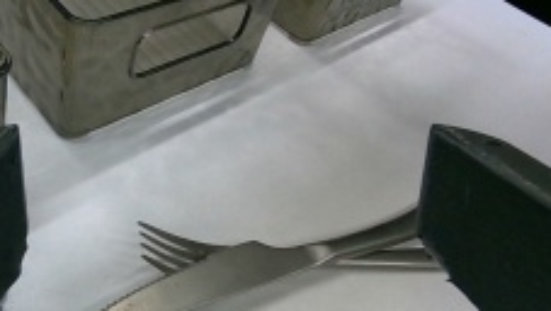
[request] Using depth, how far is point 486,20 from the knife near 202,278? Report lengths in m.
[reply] 0.418
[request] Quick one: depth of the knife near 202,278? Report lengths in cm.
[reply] 22.0
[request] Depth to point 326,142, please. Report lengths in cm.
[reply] 32.9
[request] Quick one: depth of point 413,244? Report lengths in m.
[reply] 0.295
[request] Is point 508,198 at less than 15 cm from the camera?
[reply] yes
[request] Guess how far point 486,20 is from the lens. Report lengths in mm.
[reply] 524
